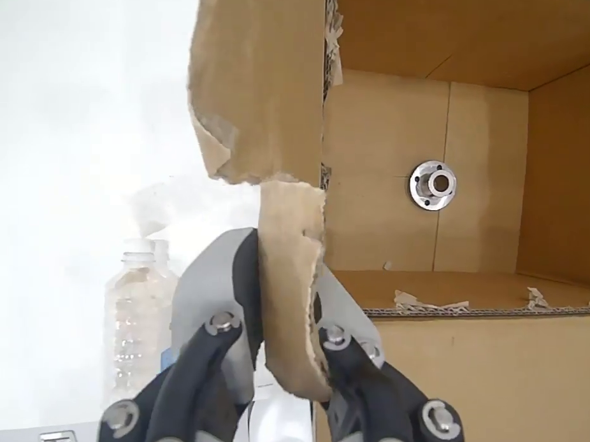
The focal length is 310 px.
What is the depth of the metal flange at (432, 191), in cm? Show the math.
Actual span ≈ 5.6 cm
Edge pixels: (432, 160), (432, 211)
Span in the image = 211 - 160 = 51 px
Depth = focal length · actual span / span in the image = 310 · 5.6 / 51 = 34.0 cm
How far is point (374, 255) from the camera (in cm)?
35.5
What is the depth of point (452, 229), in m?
0.360
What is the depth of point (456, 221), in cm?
35.9
